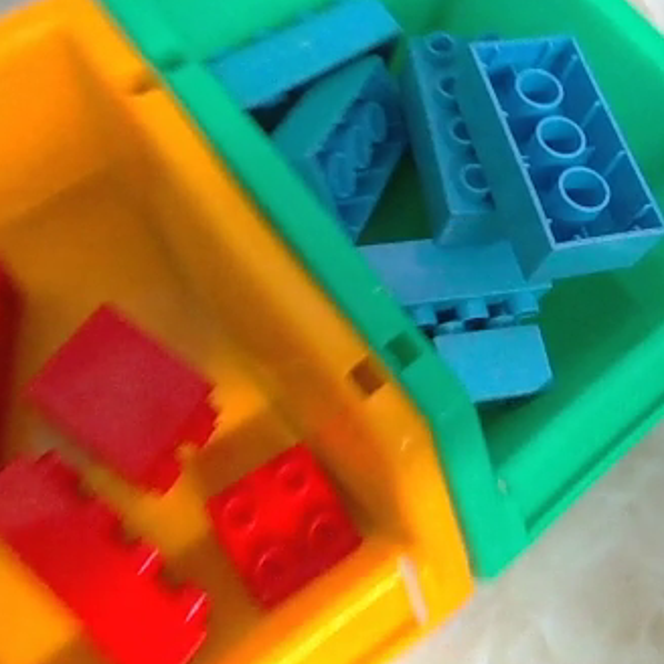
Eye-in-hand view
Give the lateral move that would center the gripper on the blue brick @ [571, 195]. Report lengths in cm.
6.1 centimetres to the right.
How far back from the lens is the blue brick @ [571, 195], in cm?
20.0 centimetres.
